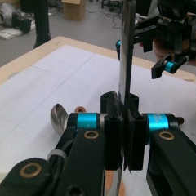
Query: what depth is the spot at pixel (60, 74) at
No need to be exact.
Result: 522 millimeters
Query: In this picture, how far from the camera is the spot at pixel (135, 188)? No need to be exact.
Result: 291 millimeters
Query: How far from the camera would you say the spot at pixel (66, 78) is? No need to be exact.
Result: 513 millimeters
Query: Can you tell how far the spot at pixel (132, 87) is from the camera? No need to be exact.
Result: 511 millimeters
